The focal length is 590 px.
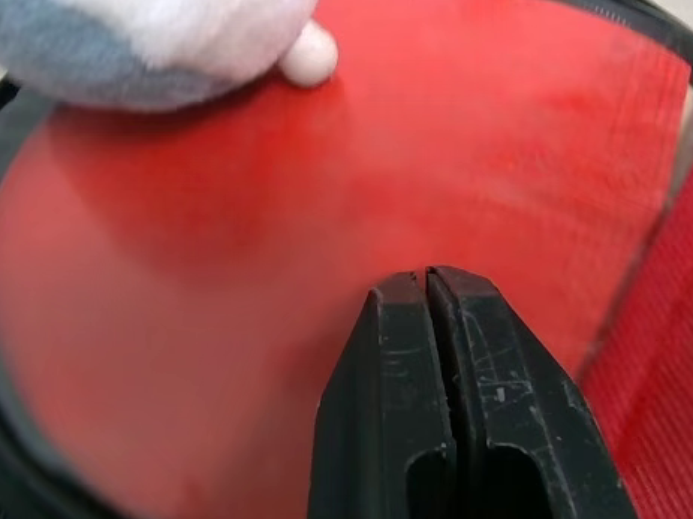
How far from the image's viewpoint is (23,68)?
9.7 centimetres

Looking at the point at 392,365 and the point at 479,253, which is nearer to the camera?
the point at 392,365

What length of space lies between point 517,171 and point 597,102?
2.7cm

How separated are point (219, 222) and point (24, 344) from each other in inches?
1.57

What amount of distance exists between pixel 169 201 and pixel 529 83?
3.25 inches

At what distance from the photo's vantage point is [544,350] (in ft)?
0.235

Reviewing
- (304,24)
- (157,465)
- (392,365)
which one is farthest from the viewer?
(304,24)

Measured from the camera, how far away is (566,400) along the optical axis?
0.065 metres

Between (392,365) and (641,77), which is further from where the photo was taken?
(641,77)

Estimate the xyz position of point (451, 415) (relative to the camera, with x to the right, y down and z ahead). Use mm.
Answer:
(12, 17, 67)

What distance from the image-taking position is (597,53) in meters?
0.131

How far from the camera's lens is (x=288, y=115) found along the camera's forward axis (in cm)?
13.1

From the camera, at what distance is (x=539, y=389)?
66 mm

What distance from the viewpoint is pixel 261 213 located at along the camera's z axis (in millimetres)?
118

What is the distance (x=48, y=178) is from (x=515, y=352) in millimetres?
102

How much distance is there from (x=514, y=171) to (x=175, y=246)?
6.9 cm

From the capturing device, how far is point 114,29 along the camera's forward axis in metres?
0.092

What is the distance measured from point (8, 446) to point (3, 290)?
0.030 meters

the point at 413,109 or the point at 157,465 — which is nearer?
the point at 157,465

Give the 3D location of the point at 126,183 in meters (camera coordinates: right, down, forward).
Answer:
(-0.045, -0.016, 0.123)

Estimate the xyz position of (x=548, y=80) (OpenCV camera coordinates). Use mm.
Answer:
(46, -41, 130)

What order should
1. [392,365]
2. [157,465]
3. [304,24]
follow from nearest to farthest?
[392,365] < [157,465] < [304,24]

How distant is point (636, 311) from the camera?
0.096 metres
